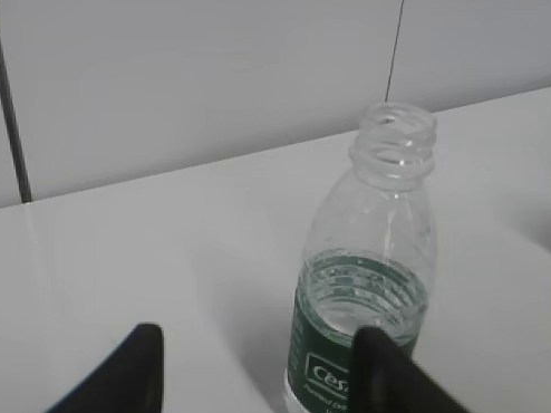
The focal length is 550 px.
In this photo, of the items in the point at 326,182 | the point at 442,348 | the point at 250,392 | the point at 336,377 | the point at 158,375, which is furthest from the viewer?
the point at 326,182

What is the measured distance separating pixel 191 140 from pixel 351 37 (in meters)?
0.20

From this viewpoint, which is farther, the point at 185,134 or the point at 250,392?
the point at 185,134

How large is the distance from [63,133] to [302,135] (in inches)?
10.12

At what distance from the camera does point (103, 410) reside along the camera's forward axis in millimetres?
82

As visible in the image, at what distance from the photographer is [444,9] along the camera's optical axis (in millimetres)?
624

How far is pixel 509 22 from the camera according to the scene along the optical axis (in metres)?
0.69

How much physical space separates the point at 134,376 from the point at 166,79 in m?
0.42

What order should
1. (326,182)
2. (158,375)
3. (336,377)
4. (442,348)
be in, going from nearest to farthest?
(158,375) < (336,377) < (442,348) < (326,182)

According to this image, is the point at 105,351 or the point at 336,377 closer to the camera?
the point at 336,377

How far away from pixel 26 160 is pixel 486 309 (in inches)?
14.82

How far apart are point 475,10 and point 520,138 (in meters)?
0.16

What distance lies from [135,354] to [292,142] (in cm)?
51.7

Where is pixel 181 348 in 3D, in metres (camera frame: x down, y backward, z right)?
(0.086, -0.332, -0.057)

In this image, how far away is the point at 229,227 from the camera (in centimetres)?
44.7

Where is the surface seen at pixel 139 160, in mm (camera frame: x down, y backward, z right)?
(-44, -513, -128)

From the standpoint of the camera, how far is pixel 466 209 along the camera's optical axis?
491 mm

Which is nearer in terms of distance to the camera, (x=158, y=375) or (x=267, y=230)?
(x=158, y=375)

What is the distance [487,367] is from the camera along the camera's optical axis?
0.33 m

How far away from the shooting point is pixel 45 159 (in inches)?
18.26

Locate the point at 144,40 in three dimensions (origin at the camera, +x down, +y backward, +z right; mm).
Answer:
(-140, -459, -111)

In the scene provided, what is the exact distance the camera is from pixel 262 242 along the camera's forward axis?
0.43 m

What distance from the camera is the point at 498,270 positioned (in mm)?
417
